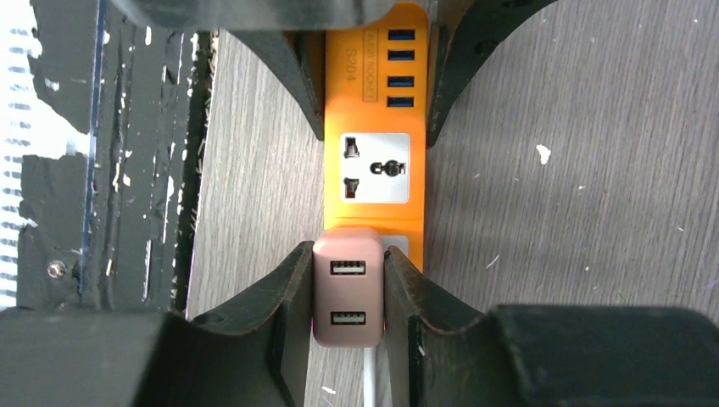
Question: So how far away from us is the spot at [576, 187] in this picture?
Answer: Roughly 20 cm.

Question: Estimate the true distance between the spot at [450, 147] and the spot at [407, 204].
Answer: Just about 5 cm.

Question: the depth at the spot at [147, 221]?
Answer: The spot at [147, 221] sits about 22 cm away.

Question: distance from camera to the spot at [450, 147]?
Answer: It's about 20 cm away.

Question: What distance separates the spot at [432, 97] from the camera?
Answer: 15 cm from the camera.

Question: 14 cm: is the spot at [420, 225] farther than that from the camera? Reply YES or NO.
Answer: YES

